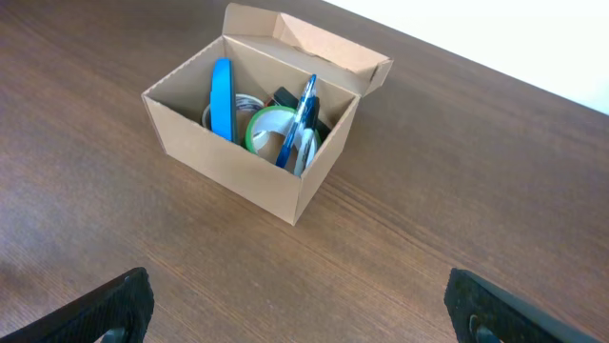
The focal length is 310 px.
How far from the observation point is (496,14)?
0.518 meters

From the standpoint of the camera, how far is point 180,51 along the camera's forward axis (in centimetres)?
51.6

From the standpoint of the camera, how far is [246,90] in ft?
1.437

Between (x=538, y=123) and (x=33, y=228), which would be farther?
(x=538, y=123)

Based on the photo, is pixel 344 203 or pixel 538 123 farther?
pixel 538 123

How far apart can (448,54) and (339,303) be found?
0.509 m

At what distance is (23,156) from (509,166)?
648 mm

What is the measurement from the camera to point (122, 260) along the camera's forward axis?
321 mm

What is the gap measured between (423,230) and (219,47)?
1.101 feet

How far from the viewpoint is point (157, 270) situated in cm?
31.9

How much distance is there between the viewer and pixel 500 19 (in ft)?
1.705

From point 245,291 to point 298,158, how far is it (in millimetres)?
151

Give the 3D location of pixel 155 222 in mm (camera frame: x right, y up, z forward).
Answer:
(-165, -59, 347)

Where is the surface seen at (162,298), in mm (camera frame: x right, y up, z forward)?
(-139, -127, 305)

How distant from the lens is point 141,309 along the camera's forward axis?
0.291 feet

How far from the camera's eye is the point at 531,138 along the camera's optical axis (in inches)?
18.88

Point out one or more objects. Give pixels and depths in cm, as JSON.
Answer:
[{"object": "blue pen", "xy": [304, 106], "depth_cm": 35.8}, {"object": "green tape roll", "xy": [264, 129], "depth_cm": 36.7}, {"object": "flat blue packet", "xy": [221, 98], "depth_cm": 35.0}, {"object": "white wall", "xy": [533, 39], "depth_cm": 51.5}]

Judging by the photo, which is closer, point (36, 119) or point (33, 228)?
point (33, 228)
